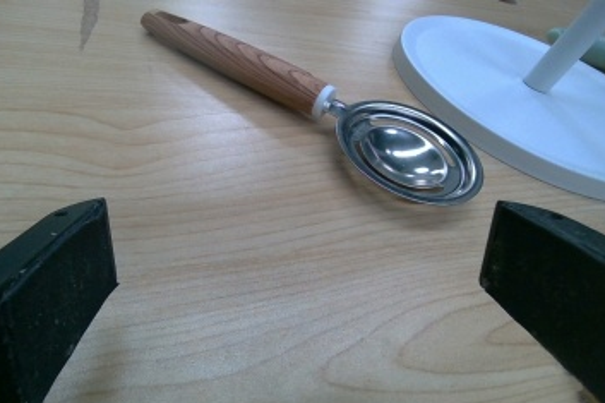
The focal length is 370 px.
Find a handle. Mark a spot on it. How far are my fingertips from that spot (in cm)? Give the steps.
Where the fingertips would meet: at (290, 230), depth ≈ 11.4 cm
Handle: at (247, 64), depth ≈ 19.3 cm
Ahead = object depth − fingertip depth = 19.3 − 11.4 = 7.9 cm
Right of the fingertips ≈ -1.5 cm
Down from the fingertips ≈ -8.1 cm
Distance = √(ahead² + right² + down²) = √(7.9² + (-1.5)² + (-8.1)²) = 11.4 cm
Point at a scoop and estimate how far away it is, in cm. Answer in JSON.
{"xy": [401, 146], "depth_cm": 17.9}
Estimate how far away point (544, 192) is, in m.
0.202
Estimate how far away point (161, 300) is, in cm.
11.8
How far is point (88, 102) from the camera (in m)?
0.171
